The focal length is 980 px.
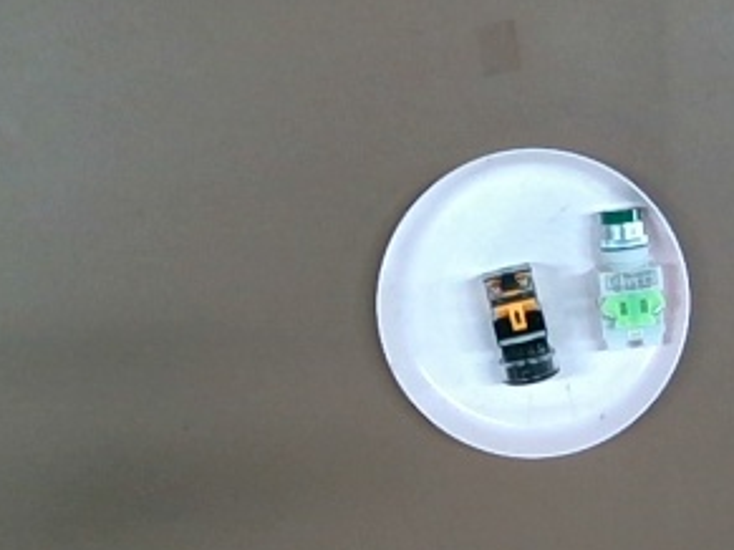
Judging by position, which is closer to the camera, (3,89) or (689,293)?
(689,293)

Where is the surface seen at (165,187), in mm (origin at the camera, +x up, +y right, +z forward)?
(52, -120, 602)

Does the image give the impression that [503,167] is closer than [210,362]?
Yes

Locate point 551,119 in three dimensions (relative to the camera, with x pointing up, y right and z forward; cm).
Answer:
(9.2, 11.0, 57.2)

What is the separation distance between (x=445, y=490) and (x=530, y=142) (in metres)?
0.221

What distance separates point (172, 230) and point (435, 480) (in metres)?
0.221

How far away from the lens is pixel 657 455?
59.0 centimetres

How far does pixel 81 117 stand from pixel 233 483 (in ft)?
0.790

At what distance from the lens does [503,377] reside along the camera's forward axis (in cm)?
59.2

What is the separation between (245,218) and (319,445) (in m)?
0.147

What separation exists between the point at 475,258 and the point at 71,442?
276 mm

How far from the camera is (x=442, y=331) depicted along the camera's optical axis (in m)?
0.594

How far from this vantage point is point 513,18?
22.34 inches

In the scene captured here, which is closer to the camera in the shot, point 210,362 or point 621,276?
point 621,276

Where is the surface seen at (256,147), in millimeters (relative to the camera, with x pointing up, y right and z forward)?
(76, -65, 593)

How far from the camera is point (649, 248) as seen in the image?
57.0 cm

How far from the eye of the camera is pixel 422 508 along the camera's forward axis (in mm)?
610

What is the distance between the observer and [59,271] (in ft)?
2.018

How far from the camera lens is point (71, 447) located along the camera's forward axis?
628mm

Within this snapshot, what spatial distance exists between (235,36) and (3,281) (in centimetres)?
20.6

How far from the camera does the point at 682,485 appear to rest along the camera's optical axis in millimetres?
591
